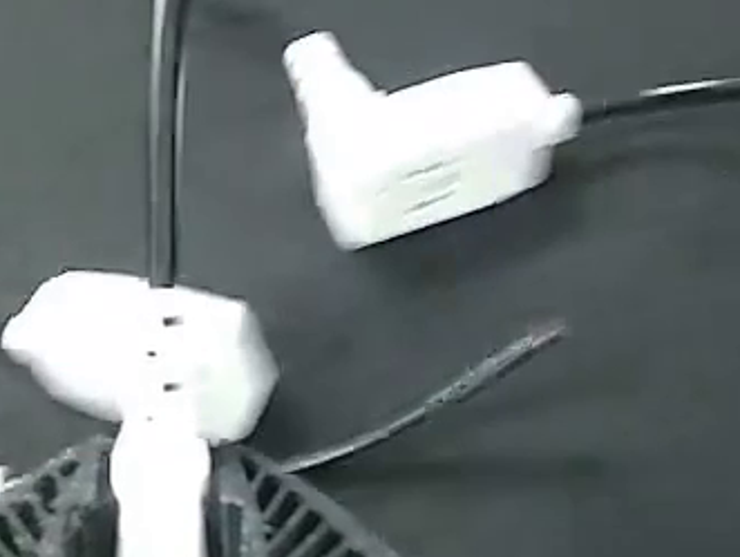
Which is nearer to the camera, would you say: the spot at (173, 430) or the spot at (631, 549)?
the spot at (173, 430)
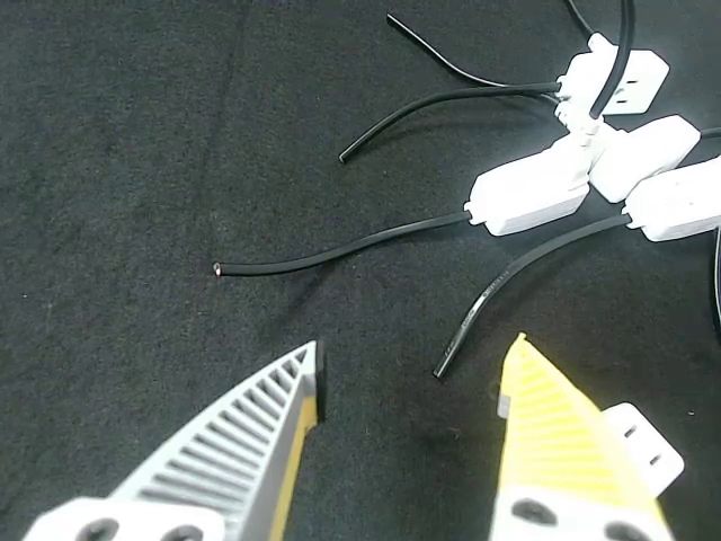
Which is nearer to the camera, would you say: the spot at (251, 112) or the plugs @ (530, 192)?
the plugs @ (530, 192)
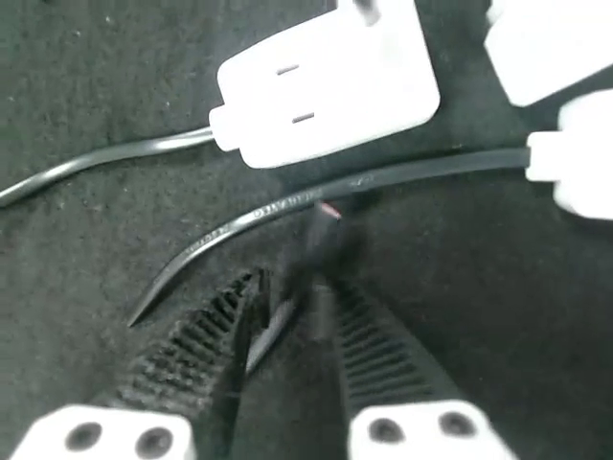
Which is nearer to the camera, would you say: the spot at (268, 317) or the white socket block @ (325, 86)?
the white socket block @ (325, 86)
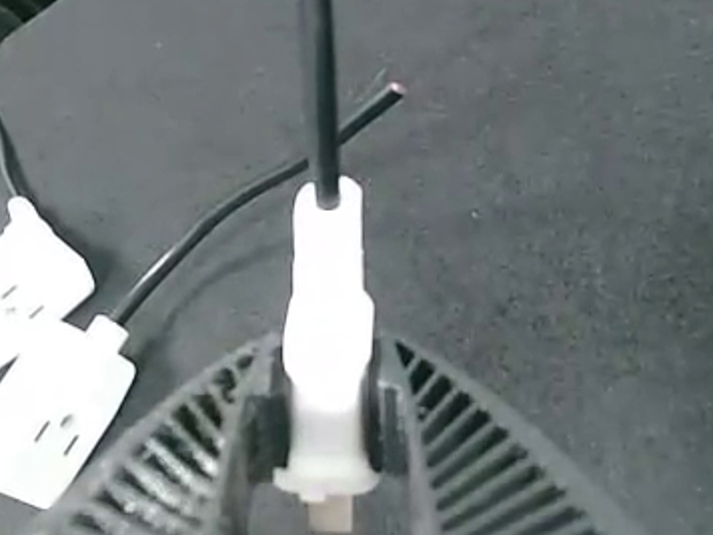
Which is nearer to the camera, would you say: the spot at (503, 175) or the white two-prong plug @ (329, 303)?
the white two-prong plug @ (329, 303)
